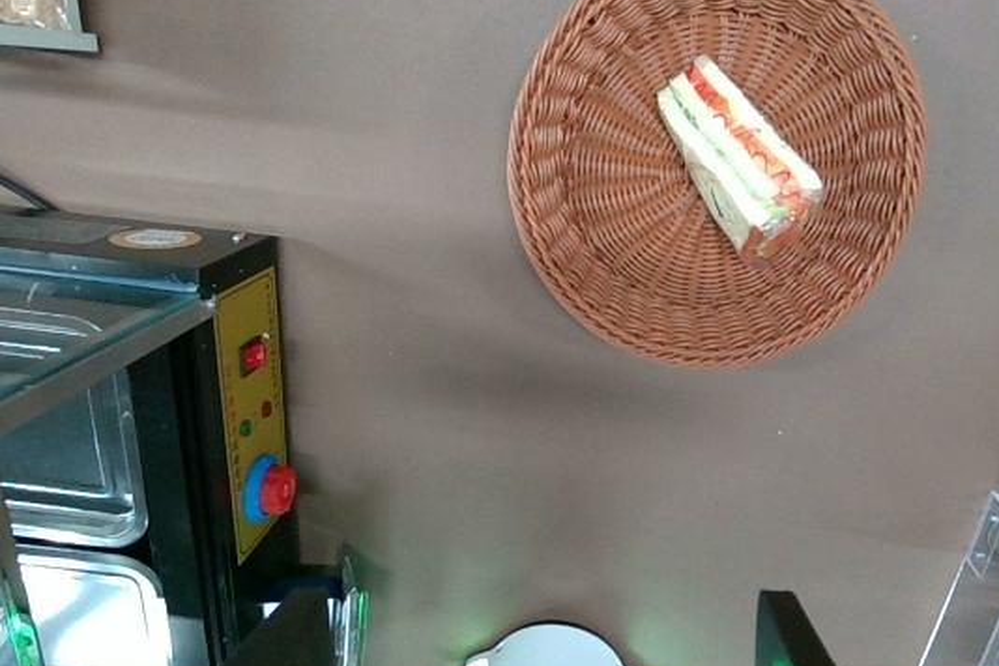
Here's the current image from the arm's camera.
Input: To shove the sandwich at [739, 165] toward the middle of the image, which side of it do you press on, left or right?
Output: right
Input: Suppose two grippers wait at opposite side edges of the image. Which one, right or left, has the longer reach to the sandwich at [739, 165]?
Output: left
